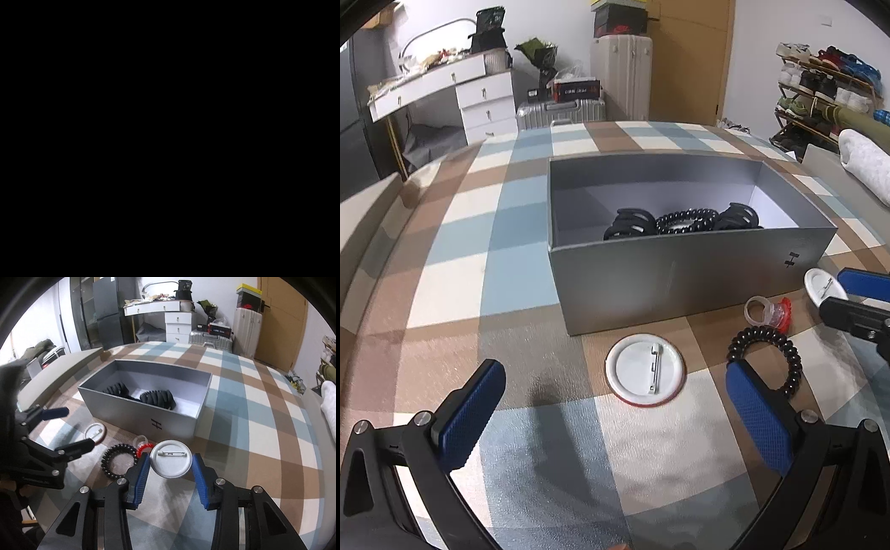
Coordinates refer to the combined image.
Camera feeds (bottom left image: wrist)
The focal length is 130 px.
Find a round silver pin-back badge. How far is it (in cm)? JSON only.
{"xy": [170, 459], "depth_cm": 12.5}
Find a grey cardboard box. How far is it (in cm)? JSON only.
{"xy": [144, 414], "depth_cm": 13.5}
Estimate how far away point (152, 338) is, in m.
1.539
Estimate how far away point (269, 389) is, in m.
0.265
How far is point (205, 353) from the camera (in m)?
0.391
